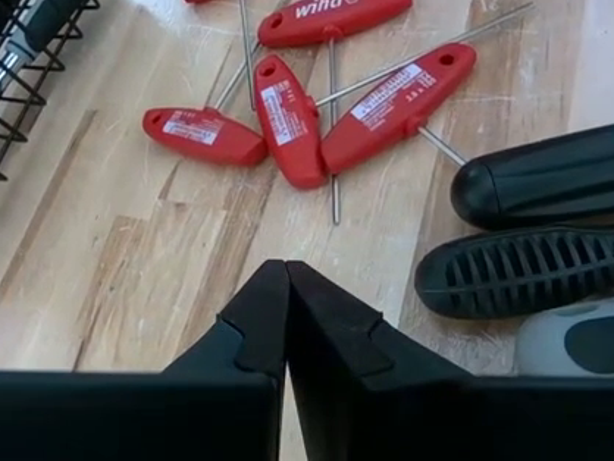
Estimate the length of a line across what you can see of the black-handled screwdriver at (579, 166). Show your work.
Real size ≈ 2.6 cm
Opposite edges: (573, 134), (590, 214)
Apparent size = √((590 − 573)² + (214 − 134)²) = 82 px
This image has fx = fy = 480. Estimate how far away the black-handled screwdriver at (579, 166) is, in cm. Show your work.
Depth = focal length × real size ÷ apparent size = 480 × 2.6 ÷ 82 = 15.2 cm
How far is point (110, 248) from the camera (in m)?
0.249
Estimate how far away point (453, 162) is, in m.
0.191
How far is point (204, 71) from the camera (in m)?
0.276
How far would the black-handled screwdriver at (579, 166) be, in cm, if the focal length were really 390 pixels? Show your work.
Depth = focal length × real size ÷ apparent size = 390 × 2.6 ÷ 82 = 12.4 cm
